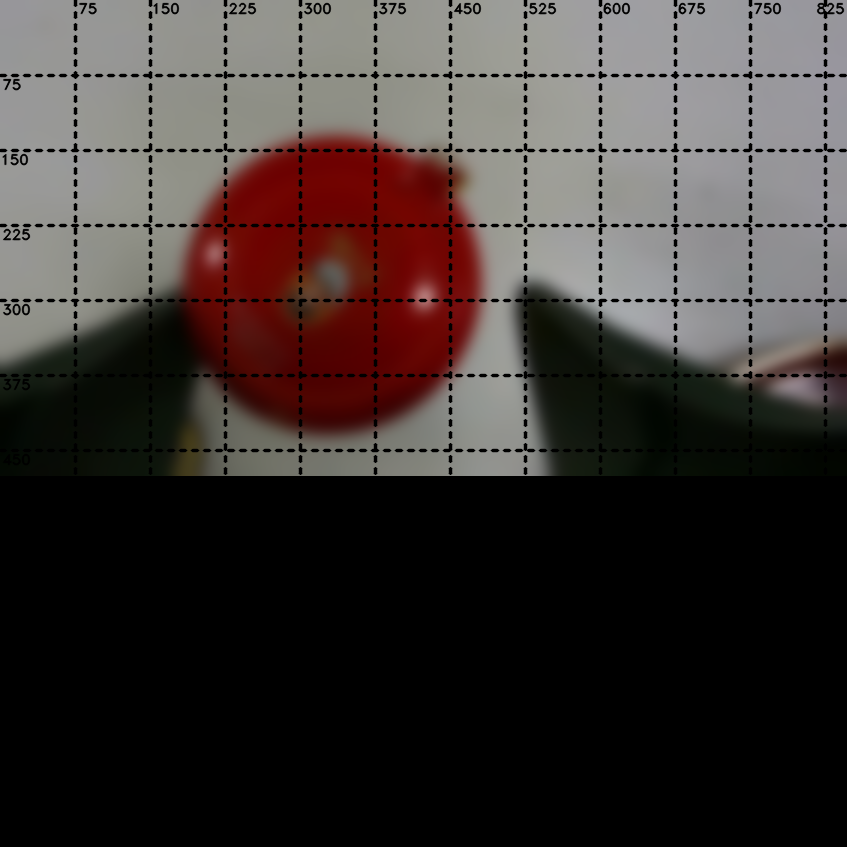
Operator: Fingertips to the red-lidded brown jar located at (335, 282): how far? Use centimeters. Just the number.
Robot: 2.4
